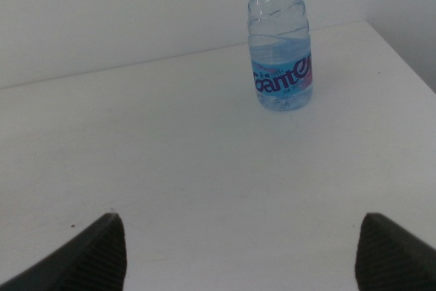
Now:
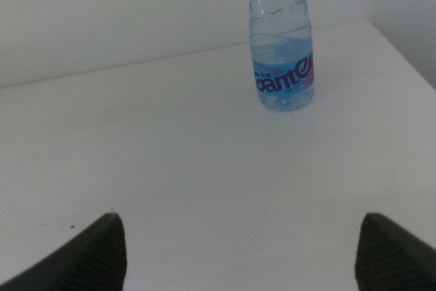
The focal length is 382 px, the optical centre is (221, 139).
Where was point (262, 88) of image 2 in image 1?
[260, 88]
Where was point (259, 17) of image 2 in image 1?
[257, 18]
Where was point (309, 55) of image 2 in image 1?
[307, 55]
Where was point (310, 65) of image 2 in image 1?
[308, 66]
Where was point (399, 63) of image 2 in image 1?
[396, 63]
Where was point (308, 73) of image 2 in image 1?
[306, 73]
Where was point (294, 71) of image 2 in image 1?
[292, 71]
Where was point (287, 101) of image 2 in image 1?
[286, 101]
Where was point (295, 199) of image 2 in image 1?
[293, 198]
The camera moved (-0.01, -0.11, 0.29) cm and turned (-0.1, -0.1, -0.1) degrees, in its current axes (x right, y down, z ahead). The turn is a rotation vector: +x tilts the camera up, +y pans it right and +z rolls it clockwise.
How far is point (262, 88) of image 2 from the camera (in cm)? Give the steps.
Same point in image 1: (260, 88)
Lens distortion: small
Corrected for the turn = (260, 88) rotated by (0.1, 0.1, 0.1) degrees = (261, 87)
Shift in x = 261 − 262 = -1 px, too small to triangulate
Estimated depth ≈ 42.0 cm
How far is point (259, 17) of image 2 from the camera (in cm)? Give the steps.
Same point in image 1: (257, 18)
Lens distortion: small
Corrected for the turn = (257, 18) rotated by (0.1, 0.1, 0.1) degrees = (258, 17)
Shift in x = 258 − 259 = -1 px, too small to triangulate
Estimated depth ≈ 37.7 cm
